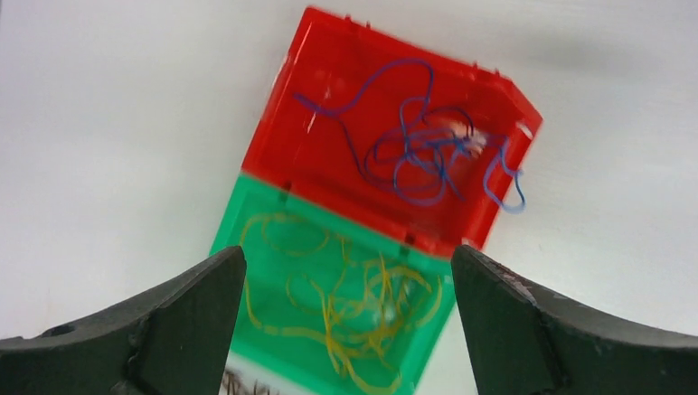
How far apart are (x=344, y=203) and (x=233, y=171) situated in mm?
137

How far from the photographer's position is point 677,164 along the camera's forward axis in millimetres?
297

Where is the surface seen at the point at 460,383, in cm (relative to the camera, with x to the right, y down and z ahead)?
(9.6, 15.9, 33.0)

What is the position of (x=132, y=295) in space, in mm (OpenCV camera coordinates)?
(-206, 93, 369)

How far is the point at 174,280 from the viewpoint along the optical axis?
10.5cm

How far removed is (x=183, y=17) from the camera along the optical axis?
1.137ft

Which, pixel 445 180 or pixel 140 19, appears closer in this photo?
pixel 445 180

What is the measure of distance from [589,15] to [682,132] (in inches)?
4.50

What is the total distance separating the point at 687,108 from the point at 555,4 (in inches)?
5.04

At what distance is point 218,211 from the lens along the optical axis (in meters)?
0.352

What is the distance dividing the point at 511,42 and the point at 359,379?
0.283 m

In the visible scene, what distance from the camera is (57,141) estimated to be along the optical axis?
0.371 m

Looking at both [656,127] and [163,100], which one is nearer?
[656,127]

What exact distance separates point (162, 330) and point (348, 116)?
0.872 feet

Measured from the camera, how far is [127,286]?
37.0 centimetres

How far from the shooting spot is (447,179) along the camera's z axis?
1.036 ft

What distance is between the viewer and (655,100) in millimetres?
297

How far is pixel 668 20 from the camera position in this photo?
0.961 ft

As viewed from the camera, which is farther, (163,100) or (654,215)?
(163,100)

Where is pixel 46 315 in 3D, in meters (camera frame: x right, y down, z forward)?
(-0.299, 0.117, 0.384)

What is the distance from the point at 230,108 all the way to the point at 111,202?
14.6cm
